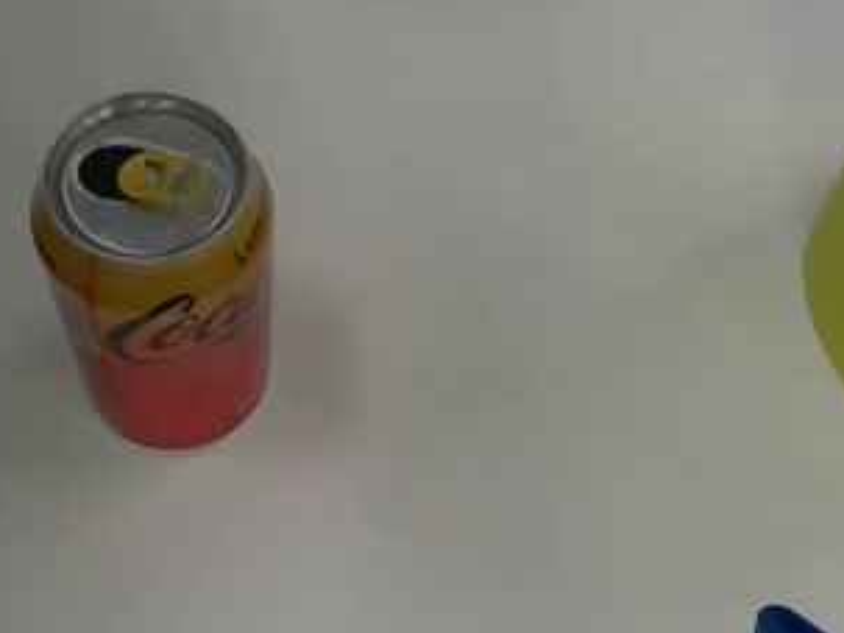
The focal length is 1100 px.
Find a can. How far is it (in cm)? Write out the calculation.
Pixel: (157, 246)
Edge pixels: (45, 270), (268, 270)
Size in the image = 268 - 45 = 223 px
Actual size ~ 6.0 cm
Distance from the camera = focal length * actual size / size in the image = 1100 * 6.0 / 223 = 29.6 cm
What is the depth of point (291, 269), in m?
0.416
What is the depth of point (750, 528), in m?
0.383
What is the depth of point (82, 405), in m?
0.379
